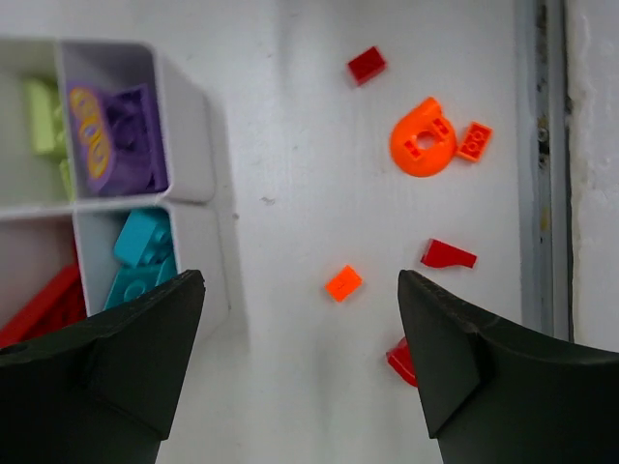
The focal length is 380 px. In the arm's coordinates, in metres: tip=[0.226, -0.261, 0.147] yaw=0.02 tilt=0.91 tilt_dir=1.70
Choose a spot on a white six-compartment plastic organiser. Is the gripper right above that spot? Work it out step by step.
White six-compartment plastic organiser: pixel (42, 227)
Going straight down, the gripper lands at: (331, 260)
Offset right in the image ≈ -0.180 m
Offset up in the image ≈ 0.025 m
Image right, in the arm's axes = (cos(yaw), sin(yaw)) = (cos(0.02), sin(0.02)) = (1.000, 0.020)
Image up, in the arm's axes = (-sin(yaw), cos(yaw)) = (-0.020, 1.000)
Move = offset right × image right + offset up × image up = -0.180 × (1.000, 0.020) + 0.025 × (-0.020, 1.000) = (-0.180, 0.021) m
Target = tip + move = (0.226, -0.261) + (-0.180, 0.021) = (0.046, -0.240) m
Length of the move = √((-0.180)² + 0.021²) = 0.181 m
Lined up (within 0.02 m)? 0.181 ≥ 0.02, so no
